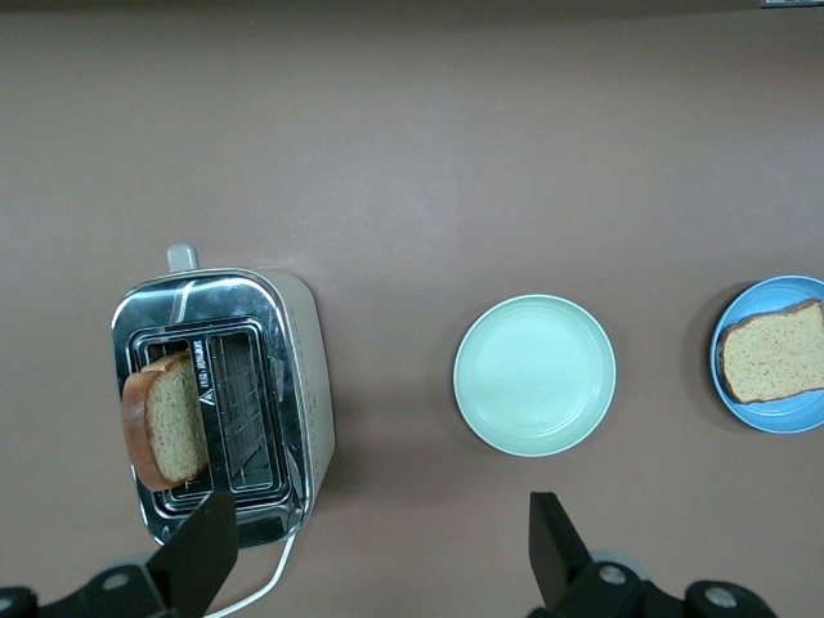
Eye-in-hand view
- Tell me the horizontal and vertical moves to align the end effector with the toaster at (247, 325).
- Left by 13.3 centimeters, up by 3.0 centimeters
- Are my fingertips within 70 centimeters of the bread at (164, 431)?
- Yes
- Moving forward 40 centimeters along where it's aimed, does the hand stay short of the toaster?
- No
